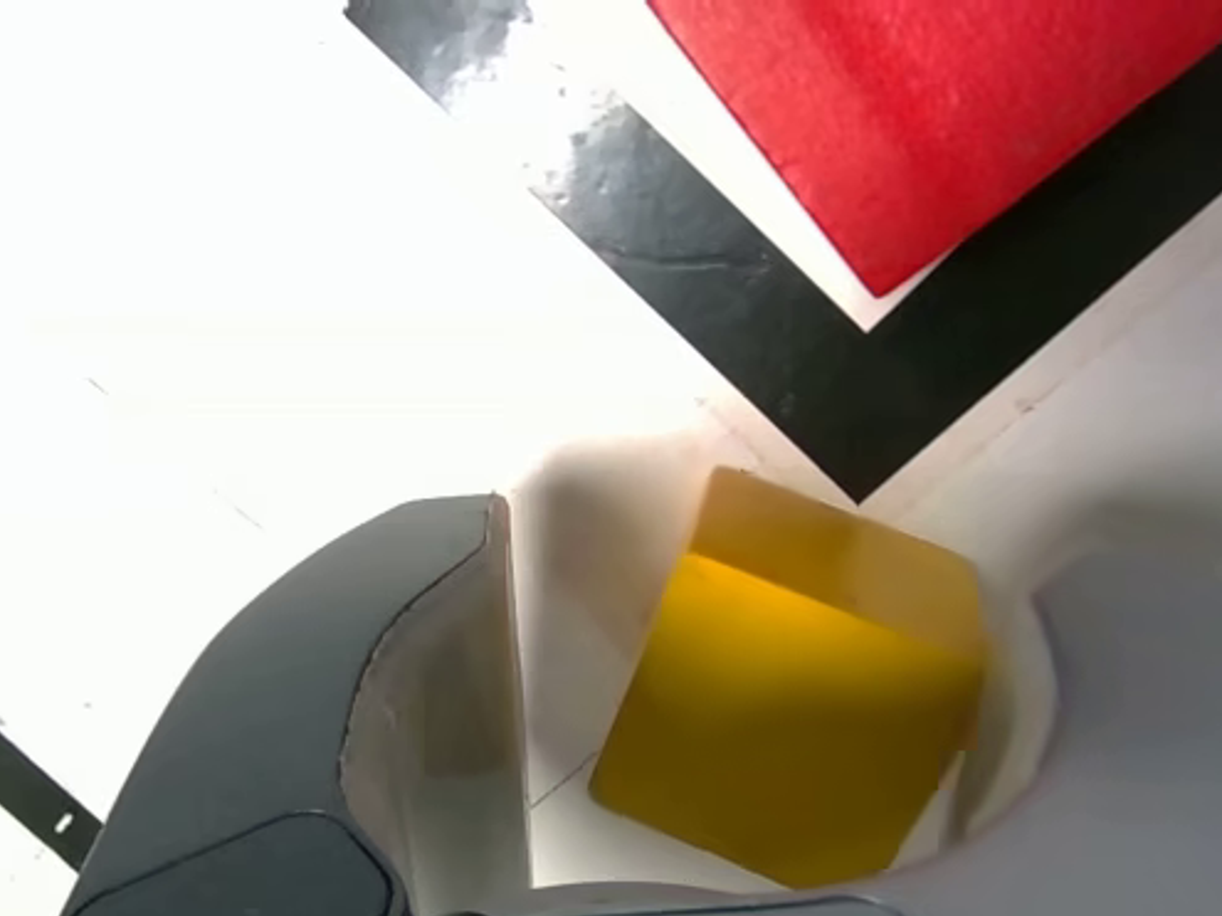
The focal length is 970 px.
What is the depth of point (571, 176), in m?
0.142
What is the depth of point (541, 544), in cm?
16.6
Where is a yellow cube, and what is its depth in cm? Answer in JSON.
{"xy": [793, 717], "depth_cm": 12.0}
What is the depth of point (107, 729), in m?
0.213
